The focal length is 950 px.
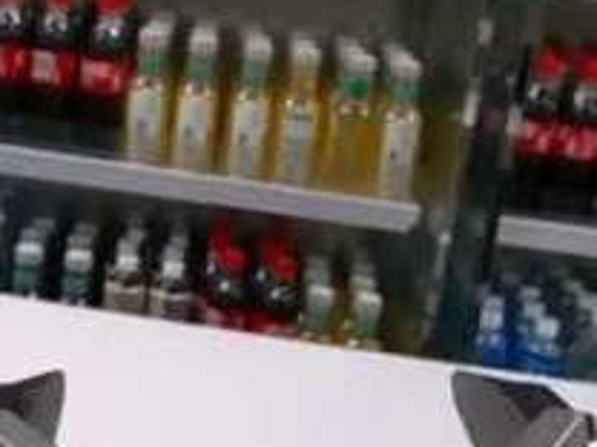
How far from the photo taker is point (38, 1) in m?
1.31

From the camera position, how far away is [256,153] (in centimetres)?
135.5

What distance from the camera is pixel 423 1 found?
1.54 metres

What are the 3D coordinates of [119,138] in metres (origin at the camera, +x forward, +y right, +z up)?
(1.352, -0.262, 0.123)

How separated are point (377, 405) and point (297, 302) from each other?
33.39 inches

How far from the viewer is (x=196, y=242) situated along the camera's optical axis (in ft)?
4.97

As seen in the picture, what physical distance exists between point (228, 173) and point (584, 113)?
0.52m

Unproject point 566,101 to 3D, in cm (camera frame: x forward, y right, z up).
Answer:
(138.5, 37.9, 17.6)

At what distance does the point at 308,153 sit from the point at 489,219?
26.4 centimetres

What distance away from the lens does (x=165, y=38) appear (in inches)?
51.78

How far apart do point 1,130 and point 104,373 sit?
84.8cm

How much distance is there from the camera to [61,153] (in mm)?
1299

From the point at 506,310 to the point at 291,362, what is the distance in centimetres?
96.7

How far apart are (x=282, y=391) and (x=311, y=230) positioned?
1002 millimetres

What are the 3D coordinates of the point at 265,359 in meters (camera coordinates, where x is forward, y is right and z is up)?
(0.627, -0.023, -0.088)

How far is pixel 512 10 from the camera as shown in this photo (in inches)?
48.56

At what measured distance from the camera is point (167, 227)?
1.56m

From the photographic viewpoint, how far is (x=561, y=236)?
1.38 metres
